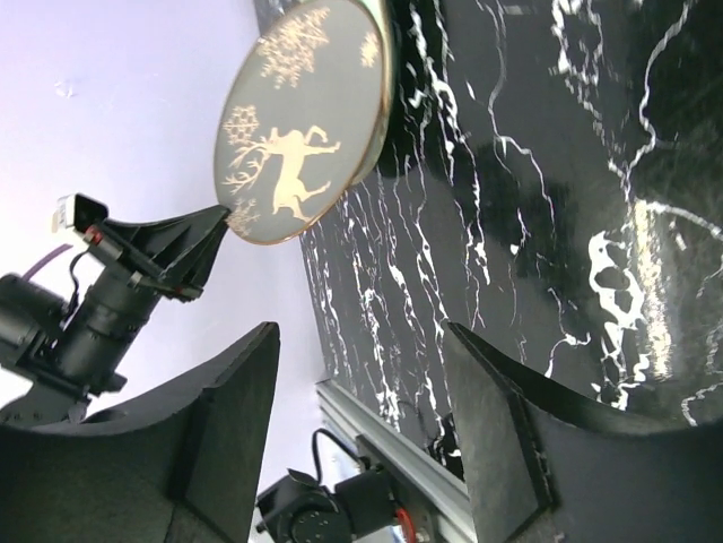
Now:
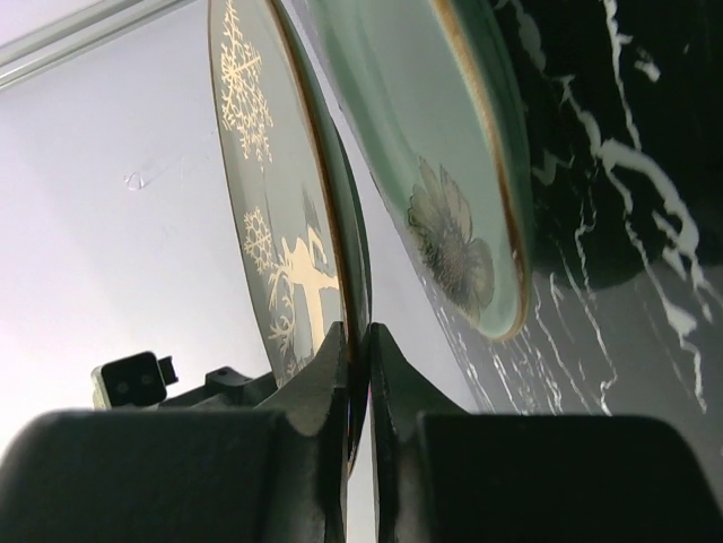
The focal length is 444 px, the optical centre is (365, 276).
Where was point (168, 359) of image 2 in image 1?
[108, 215]
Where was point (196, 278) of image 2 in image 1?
[98, 192]
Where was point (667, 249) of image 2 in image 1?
[448, 118]
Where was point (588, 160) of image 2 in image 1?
[431, 91]
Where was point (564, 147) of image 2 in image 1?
[424, 87]
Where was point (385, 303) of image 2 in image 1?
[262, 256]
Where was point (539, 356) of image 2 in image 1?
[389, 223]
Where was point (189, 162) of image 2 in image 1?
[122, 92]
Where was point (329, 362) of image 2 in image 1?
on the gripper
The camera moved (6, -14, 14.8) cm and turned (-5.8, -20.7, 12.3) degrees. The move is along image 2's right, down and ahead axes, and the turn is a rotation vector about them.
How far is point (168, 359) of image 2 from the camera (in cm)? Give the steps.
In image 1: (108, 215)
Lens distortion: small
With the camera's turn undone = (108, 215) rotated by (5.8, 20.7, -12.3) degrees = (279, 213)
Shift in y = 213 - 359 = -146 px
Pixels from centre = 213 - 276 = -63 px
Depth = (focal length · move down - pixels from centre · move ahead) / shift = (444 · (-14) - (-63) · 14.8) / (-146) = (-6216 - (-932.4)) / (-146) = -5283.6 / (-146) = 36.2 cm
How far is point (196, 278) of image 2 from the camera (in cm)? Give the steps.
In image 1: (98, 192)
Lens distortion: small
With the camera's turn undone = (98, 192) rotated by (5.8, 20.7, -12.3) degrees = (266, 196)
Shift in y = 196 - 278 = -82 px
Pixels from centre = 196 - 276 = -80 px
Depth = (focal length · move down - pixels from centre · move ahead) / shift = (444 · (-14) - (-80) · 14.8) / (-82) = (-6216 - (-1184)) / (-82) = -5032 / (-82) = 61.4 cm
